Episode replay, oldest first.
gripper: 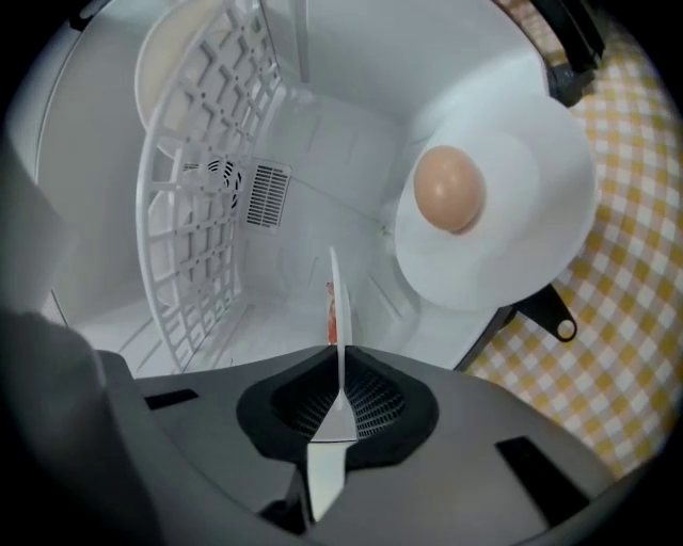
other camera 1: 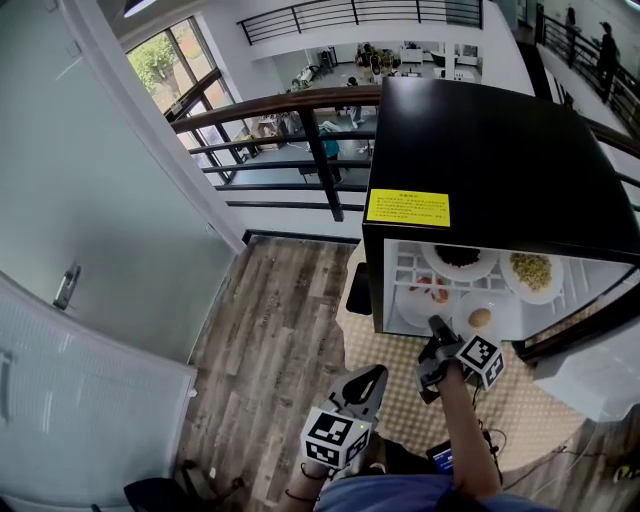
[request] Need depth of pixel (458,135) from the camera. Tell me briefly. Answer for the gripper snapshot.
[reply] That's 8.6 cm.
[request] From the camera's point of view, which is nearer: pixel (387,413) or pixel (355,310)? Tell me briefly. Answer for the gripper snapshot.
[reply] Should be pixel (387,413).
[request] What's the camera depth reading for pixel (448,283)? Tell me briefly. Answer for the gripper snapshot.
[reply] It's 9.6 cm away.
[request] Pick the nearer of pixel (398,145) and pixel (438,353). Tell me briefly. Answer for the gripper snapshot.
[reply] Pixel (438,353), by the look of it.
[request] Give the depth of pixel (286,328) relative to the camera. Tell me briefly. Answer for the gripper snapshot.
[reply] It's about 22.6 cm away.
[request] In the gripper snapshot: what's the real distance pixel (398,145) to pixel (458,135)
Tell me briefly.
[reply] Somewhere around 14.4 cm.
